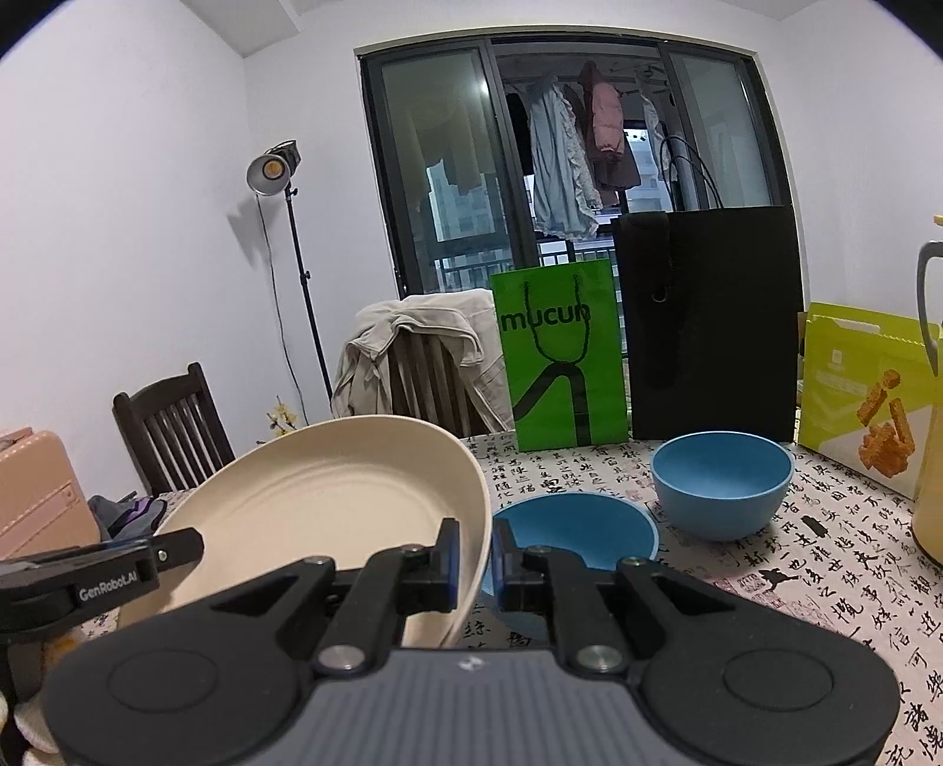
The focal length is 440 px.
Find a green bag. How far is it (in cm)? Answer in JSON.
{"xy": [560, 359], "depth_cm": 63.2}
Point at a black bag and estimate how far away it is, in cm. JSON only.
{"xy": [714, 318], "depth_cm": 53.1}
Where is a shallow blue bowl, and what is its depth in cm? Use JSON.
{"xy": [574, 530], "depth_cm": 39.1}
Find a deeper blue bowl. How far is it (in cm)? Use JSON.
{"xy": [722, 482], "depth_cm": 43.7}
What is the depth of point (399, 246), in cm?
198.9
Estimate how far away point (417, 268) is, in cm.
205.8
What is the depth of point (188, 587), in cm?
18.9
